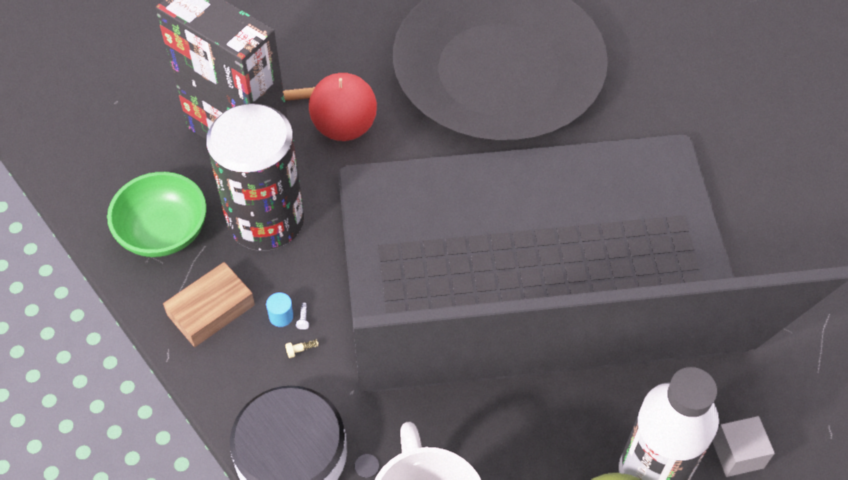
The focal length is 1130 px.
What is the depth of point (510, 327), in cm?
74.3
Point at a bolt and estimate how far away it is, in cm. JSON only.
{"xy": [299, 347], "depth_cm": 90.5}
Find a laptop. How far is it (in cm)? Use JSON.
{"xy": [549, 250], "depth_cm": 95.0}
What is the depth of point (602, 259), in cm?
94.7
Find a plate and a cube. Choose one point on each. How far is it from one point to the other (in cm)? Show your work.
Plate: at (500, 64), depth ≈ 107.2 cm
Cube: at (742, 446), depth ≈ 83.9 cm
Gap across the image ≈ 35.8 cm
Depth gap = 107.2 - 83.9 = 23.3 cm
Straight-line distance = √(gap across the image² + depth gap²) = √(35.8² + 23.3²) = 42.7 cm
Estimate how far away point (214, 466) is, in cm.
179.3
